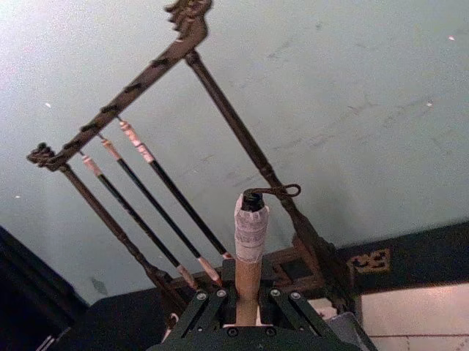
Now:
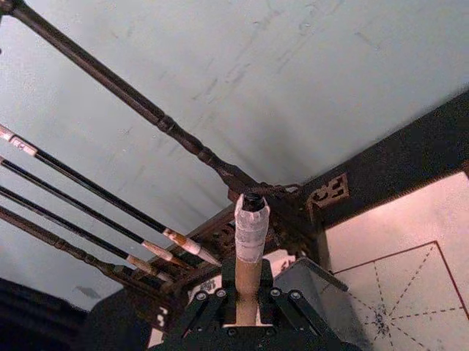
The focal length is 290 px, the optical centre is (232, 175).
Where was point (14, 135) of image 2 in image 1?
[141, 143]
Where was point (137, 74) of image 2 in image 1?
hidden
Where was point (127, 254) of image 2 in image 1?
[178, 264]
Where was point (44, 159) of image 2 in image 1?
[156, 167]
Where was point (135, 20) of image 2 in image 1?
[253, 78]
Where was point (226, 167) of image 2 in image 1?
[300, 217]
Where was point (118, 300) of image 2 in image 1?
[127, 303]
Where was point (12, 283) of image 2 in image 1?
[35, 255]
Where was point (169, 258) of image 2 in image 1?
[215, 278]
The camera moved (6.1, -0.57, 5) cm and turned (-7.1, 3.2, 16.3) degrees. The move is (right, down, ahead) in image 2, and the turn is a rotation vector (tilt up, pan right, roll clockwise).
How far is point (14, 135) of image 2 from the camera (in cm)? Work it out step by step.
Same point in image 1: (141, 143)
Lens distortion: small
Without the rotation = (141, 143) rotated by (7.1, -3.2, -16.3) degrees = (111, 136)
Parallax in x = 111 - 14 = 97 px
Pixels from centre = 111 - 232 = -121 px
Depth = (focal length * move right - pixels from centre * move ahead) / parallax = (290 * 6.1 - (-121) * 5) / 97 = (1769 - (-605)) / 97 = 2374 / 97 = 24.5 cm
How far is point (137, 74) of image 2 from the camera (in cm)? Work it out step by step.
Same point in image 1: hidden, so can't triangulate
Estimated depth ~ 32.2 cm
